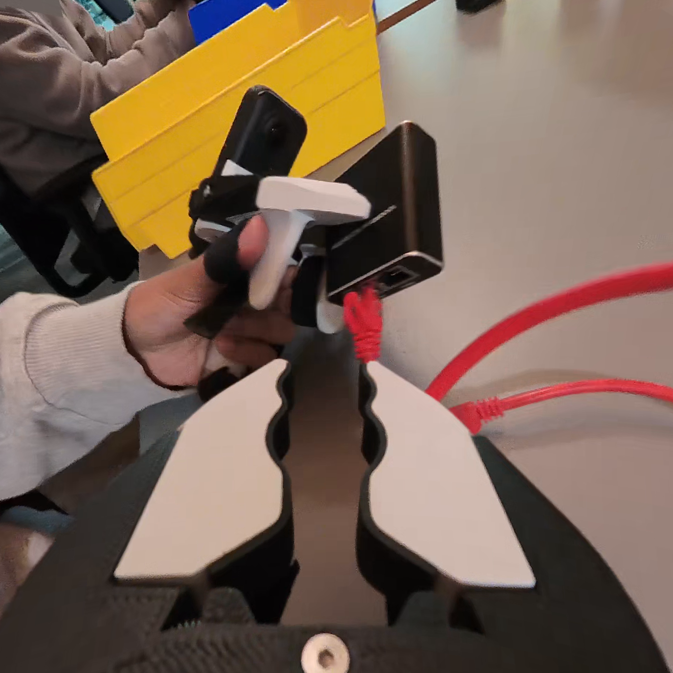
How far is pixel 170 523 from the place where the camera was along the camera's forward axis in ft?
0.221

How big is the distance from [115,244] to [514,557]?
114.3 cm

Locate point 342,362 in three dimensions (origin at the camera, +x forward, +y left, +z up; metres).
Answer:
(0.259, -0.003, -0.020)

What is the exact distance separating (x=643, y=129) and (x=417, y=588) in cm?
36.5

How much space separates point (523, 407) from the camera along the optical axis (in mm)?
199

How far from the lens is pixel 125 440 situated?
374 millimetres

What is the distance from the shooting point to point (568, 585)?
0.060m

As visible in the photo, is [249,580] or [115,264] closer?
[249,580]

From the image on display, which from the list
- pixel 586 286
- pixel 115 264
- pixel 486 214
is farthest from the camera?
pixel 115 264

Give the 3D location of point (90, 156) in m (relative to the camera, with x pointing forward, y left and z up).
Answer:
(0.906, 0.536, 0.378)

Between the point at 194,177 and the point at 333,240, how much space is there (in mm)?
257

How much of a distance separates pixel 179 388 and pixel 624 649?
0.820ft

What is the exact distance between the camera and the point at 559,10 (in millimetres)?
476

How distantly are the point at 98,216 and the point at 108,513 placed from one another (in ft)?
3.634

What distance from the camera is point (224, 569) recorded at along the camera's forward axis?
6.0 centimetres

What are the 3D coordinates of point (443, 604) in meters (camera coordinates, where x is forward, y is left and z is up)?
(0.055, -0.016, -0.041)

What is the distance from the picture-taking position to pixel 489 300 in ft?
0.827

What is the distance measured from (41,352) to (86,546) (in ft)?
0.717

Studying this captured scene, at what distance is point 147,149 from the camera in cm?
35.1

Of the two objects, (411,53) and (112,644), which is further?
(411,53)

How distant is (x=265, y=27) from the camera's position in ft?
1.680

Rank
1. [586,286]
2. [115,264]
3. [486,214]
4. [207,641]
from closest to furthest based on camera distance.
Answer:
[207,641], [586,286], [486,214], [115,264]

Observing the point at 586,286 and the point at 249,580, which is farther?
the point at 586,286
